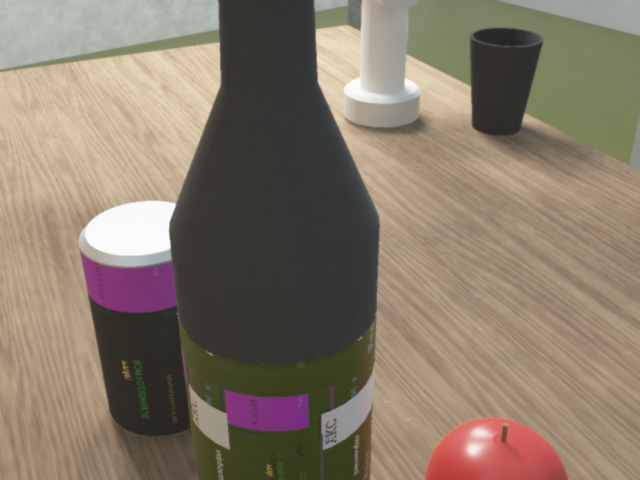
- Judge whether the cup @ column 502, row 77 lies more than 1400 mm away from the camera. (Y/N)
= N
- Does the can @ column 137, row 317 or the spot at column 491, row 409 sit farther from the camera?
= spot at column 491, row 409
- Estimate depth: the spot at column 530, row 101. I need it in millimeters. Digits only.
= 3347
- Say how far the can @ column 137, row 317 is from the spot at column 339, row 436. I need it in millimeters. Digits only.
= 149
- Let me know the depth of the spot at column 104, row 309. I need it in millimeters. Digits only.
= 402
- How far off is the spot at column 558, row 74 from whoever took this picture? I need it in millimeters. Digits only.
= 3661
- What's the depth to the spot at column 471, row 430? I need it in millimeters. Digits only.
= 366
